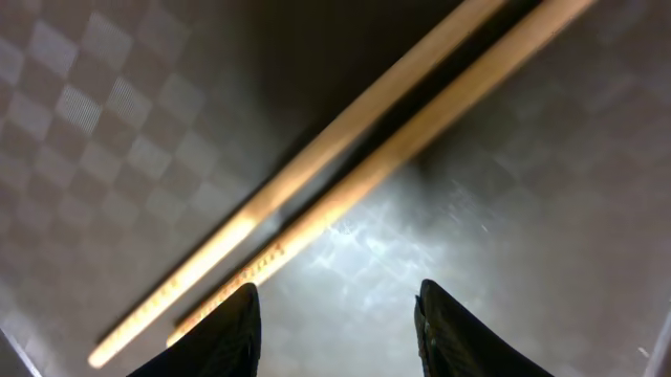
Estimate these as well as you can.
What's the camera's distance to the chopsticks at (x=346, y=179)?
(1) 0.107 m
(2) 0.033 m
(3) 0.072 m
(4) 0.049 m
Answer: 1
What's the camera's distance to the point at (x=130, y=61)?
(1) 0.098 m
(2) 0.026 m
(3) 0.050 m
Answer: 1
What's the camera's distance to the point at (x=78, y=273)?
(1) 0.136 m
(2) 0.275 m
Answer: 1
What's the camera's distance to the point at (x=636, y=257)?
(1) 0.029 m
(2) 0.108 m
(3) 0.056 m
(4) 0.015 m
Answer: 2
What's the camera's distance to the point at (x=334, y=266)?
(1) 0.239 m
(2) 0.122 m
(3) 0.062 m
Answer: 2
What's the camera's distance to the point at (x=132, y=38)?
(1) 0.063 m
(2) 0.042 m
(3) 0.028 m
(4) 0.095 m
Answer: 4
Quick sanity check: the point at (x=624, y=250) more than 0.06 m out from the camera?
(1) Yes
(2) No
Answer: 1
